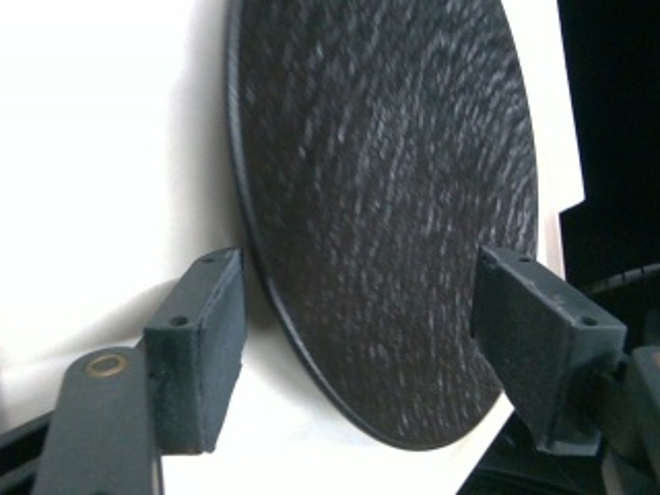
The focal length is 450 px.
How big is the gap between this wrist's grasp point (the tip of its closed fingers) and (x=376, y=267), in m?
0.042

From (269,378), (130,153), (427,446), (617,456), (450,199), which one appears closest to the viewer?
(617,456)

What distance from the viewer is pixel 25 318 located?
85mm

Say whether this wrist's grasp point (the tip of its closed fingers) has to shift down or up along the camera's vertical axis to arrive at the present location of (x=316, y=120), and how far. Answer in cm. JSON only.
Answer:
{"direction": "up", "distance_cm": 4.5}

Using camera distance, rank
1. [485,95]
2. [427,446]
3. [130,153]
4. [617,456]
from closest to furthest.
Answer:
[617,456] → [130,153] → [427,446] → [485,95]

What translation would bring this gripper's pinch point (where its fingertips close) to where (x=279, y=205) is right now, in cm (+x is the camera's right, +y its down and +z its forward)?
(-2.1, -1.9, 0.4)

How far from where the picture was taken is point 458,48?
20.5 centimetres

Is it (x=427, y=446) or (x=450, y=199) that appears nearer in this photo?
(x=427, y=446)

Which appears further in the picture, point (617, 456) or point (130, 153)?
point (130, 153)

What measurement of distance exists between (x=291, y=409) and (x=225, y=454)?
0.025 m

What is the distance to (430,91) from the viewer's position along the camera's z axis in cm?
18.9

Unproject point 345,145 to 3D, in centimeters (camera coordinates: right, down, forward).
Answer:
(0.5, -3.3, 14.5)

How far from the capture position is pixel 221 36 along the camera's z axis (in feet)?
0.401

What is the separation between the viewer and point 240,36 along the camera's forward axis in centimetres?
8.7

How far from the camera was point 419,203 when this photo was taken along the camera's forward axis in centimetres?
18.1

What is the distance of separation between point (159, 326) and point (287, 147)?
2.73 inches

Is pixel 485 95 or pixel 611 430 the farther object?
pixel 485 95

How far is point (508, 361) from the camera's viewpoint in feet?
0.297

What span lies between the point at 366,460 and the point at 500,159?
16.6 cm

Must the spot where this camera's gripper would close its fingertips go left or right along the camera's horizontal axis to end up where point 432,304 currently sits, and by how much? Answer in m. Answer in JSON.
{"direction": "right", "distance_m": 0.033}

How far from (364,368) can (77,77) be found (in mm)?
111

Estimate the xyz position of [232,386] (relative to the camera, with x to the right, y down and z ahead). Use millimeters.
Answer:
(-19, 27, 87)

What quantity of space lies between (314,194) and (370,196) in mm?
30

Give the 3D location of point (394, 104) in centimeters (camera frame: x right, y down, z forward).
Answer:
(2.4, -5.4, 16.9)

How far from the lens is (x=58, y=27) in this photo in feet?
0.299

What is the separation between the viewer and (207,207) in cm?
11.7
